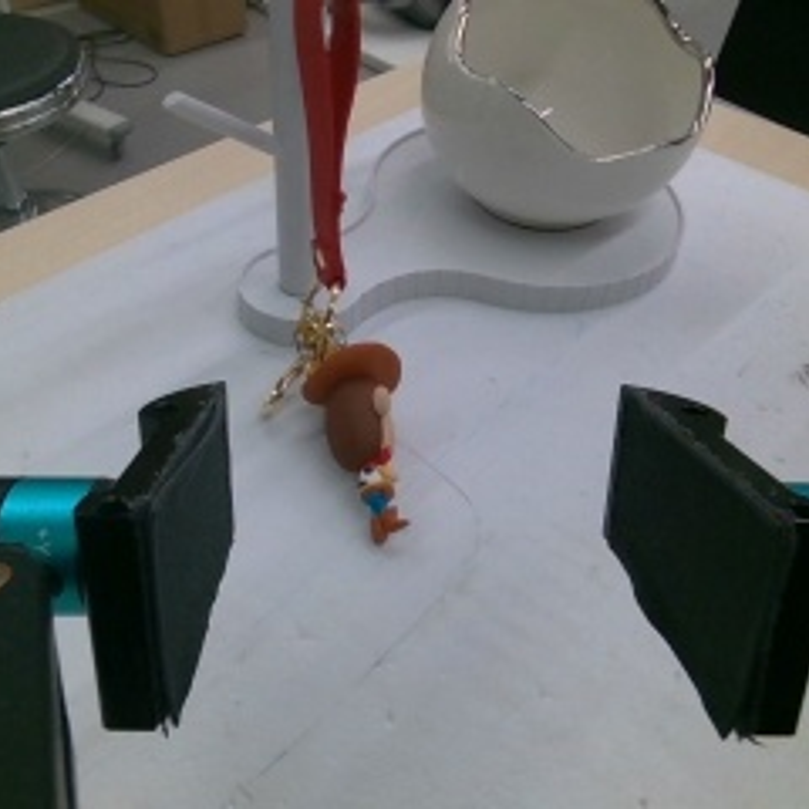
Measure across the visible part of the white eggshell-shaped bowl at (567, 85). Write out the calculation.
Physical span ≈ 12.8 cm
Edges: (426, 114), (706, 114)
Span in the image = 706 − 426 = 280 px
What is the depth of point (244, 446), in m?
0.285
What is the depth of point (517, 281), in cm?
34.0
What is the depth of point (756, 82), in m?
1.813
